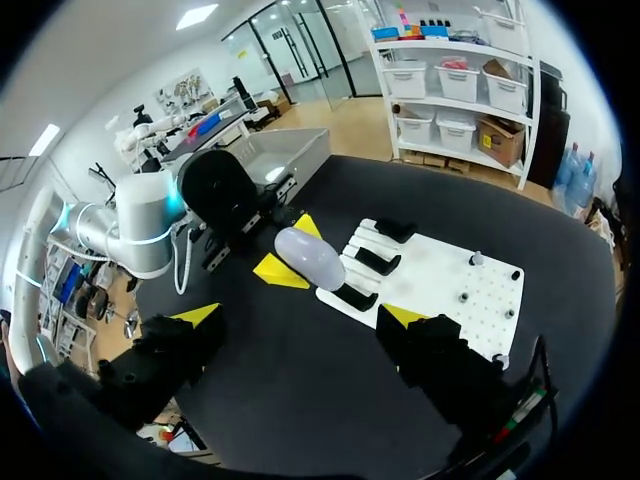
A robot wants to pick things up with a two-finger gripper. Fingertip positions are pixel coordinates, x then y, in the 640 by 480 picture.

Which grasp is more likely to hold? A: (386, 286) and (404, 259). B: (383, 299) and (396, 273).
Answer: A

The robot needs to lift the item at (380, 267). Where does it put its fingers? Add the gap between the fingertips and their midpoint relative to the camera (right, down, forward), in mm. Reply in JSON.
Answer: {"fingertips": [[370, 278], [384, 254]], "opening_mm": 42, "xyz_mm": [98, 46, 284]}

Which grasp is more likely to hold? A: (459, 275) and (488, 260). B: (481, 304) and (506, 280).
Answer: A

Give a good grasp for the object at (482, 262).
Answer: [[458, 276], [485, 256]]

